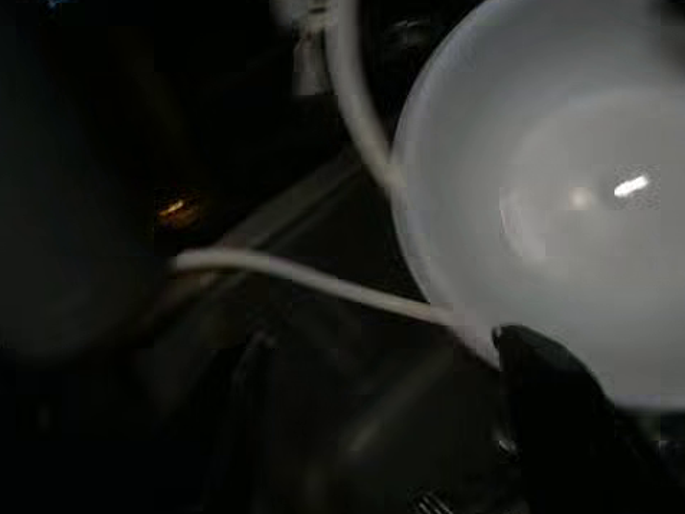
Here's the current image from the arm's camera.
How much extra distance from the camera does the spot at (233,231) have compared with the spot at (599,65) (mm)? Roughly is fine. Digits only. 218
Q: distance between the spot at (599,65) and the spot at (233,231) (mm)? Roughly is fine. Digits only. 273
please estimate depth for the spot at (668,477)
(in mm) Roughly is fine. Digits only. 70
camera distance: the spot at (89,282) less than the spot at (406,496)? yes
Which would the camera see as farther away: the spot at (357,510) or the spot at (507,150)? spot at (357,510)
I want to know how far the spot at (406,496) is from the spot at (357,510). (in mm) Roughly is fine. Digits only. 36
